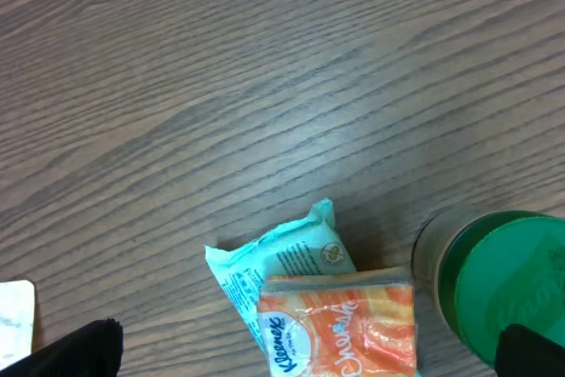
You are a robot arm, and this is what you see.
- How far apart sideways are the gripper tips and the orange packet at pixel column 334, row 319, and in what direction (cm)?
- Seen from the wrist camera, the orange packet at pixel column 334, row 319 is offset from the fingertips by 1 cm to the right.
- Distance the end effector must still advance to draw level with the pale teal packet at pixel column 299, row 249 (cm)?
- The along-axis distance from the fingertips to the pale teal packet at pixel column 299, row 249 works out to 11 cm.
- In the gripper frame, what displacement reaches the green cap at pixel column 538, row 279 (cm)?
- In the end effector's own frame, reaching the green cap at pixel column 538, row 279 takes a move of 9 cm to the right, 2 cm down and 5 cm forward.
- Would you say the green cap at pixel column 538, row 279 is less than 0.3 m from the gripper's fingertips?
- Yep
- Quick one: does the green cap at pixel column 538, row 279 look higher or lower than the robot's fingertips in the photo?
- The green cap at pixel column 538, row 279 is higher in the photo.
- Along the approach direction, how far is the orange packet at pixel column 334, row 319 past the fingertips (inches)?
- Along where the gripper points, the separation between its tips and the orange packet at pixel column 334, row 319 is 3 in.
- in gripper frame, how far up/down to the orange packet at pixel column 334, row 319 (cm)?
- The gripper's vertical error to the orange packet at pixel column 334, row 319, expressed in its own frame, is 6 cm down.
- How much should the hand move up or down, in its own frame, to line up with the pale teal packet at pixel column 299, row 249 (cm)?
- The up/down move of the end effector in its own frame that lines it up with the pale teal packet at pixel column 299, row 249 is 4 cm down.
